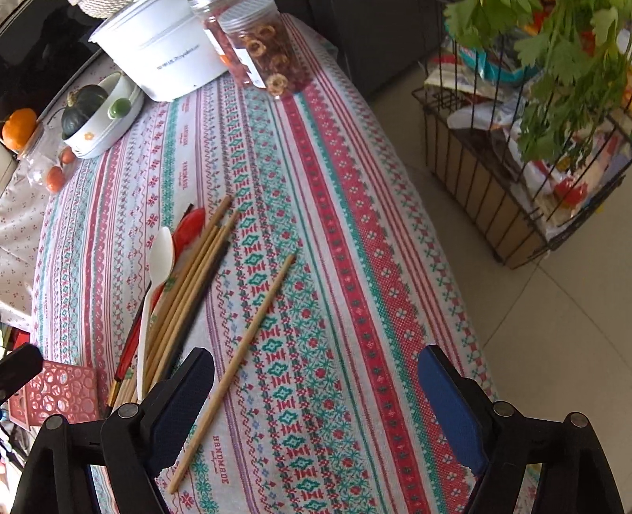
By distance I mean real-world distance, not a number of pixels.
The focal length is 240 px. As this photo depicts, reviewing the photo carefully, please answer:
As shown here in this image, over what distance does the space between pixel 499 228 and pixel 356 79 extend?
44.2 cm

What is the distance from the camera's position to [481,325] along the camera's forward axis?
0.45m

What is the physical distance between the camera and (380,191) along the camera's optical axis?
221 millimetres

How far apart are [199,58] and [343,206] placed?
29.6 centimetres

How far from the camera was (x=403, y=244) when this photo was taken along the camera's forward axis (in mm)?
202

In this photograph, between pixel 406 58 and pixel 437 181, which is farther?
pixel 406 58

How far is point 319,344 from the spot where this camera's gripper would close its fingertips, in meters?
0.07

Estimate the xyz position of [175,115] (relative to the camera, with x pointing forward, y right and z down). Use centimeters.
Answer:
(34.7, -20.7, -21.9)

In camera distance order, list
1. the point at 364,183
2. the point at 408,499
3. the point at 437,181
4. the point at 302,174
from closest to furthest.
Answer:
the point at 408,499
the point at 364,183
the point at 302,174
the point at 437,181

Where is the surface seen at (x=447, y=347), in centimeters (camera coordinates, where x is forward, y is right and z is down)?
(17.1, 8.5, 5.3)

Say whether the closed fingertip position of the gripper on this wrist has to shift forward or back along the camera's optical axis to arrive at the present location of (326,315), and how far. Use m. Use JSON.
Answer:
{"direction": "forward", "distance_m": 0.075}

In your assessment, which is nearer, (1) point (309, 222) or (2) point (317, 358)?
(2) point (317, 358)

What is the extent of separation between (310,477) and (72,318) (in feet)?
1.16

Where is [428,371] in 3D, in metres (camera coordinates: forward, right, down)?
(0.099, 0.042, 0.040)

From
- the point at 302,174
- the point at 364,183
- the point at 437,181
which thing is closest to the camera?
the point at 364,183

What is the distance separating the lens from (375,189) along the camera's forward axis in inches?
8.78

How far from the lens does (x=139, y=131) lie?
36.3 cm

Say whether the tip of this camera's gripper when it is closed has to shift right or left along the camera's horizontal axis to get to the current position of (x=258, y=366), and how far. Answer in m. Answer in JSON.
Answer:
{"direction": "left", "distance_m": 0.045}

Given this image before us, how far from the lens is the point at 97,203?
33.6 cm

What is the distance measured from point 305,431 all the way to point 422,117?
1.494 ft

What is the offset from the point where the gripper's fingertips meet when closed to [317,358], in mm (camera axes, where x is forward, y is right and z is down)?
(65, -1, 27)

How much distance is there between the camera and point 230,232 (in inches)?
9.96

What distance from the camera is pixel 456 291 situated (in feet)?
0.63

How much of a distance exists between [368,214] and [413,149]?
453 millimetres

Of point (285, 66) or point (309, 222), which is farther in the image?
point (285, 66)

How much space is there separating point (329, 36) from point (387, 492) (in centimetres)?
69.2

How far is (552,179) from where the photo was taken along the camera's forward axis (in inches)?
8.81
